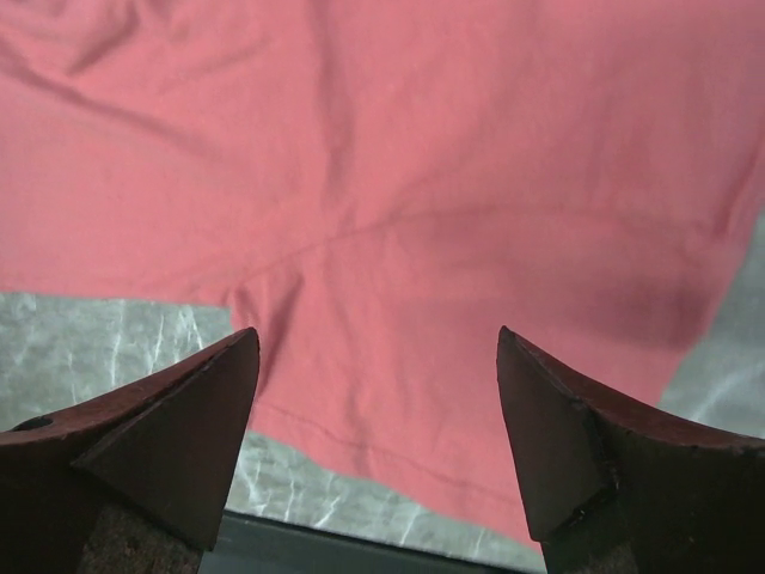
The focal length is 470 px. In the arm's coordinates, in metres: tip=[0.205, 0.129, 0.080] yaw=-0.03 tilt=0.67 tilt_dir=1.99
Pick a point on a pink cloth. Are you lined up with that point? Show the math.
Pink cloth: at (397, 179)
Going straight down, the gripper lands at: (434, 283)
Error right in the image ≈ -0.017 m
Error up in the image ≈ 0.045 m
Image right, in the arm's axes = (cos(yaw), sin(yaw)) = (cos(-0.03), sin(-0.03)) = (1.000, -0.030)
Image up, in the arm's axes = (-sin(yaw), cos(yaw)) = (0.030, 1.000)
Move = error right × image right + error up × image up = -0.017 × (1.000, -0.030) + 0.045 × (0.030, 1.000) = (-0.016, 0.046) m
New position = tip + move = (0.205, 0.129) + (-0.016, 0.046) = (0.189, 0.175) m
Distance to move = √((-0.016)² + 0.046²) = 0.049 m
Lined up (within 0.02 m)? 0.049 ≥ 0.02, so no
